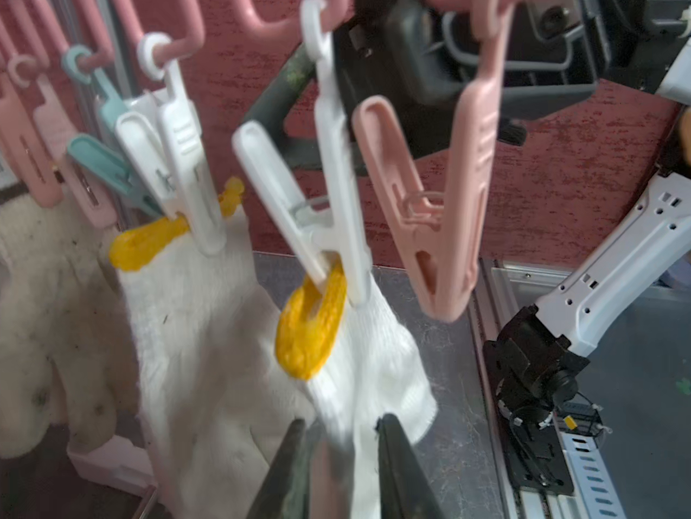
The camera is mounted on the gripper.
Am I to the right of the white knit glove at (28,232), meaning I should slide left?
yes
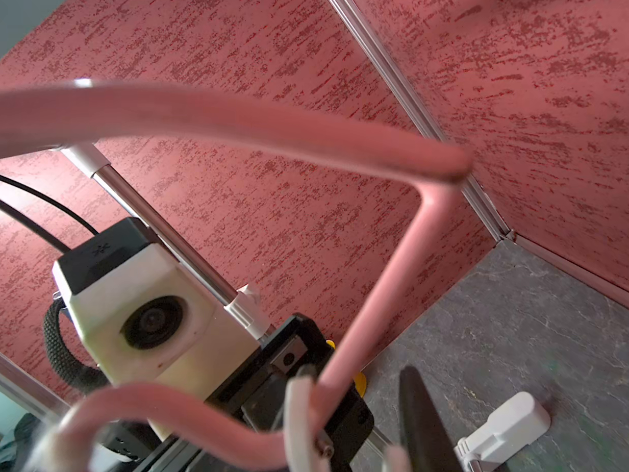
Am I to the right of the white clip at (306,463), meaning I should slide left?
yes
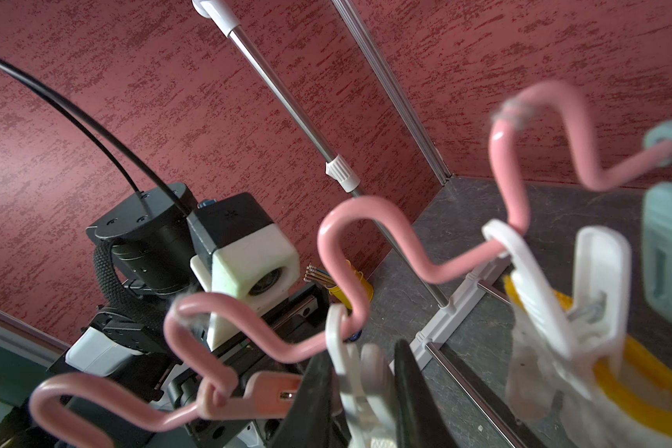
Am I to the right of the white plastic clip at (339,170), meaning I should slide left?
yes
